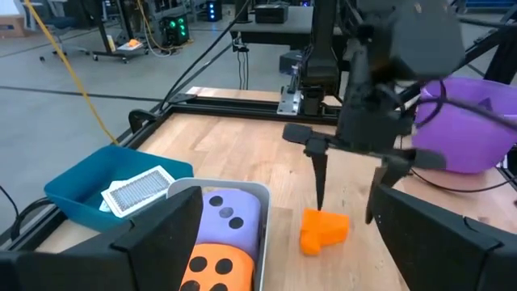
If we cropped this photo down to only its left half, would the playing cards at pixel (139, 188) still be in it? yes
If you rotated the image a full 360 degrees, which side of the playing cards at pixel (139, 188) would the dice at pixel (224, 217) be on, left or right? right
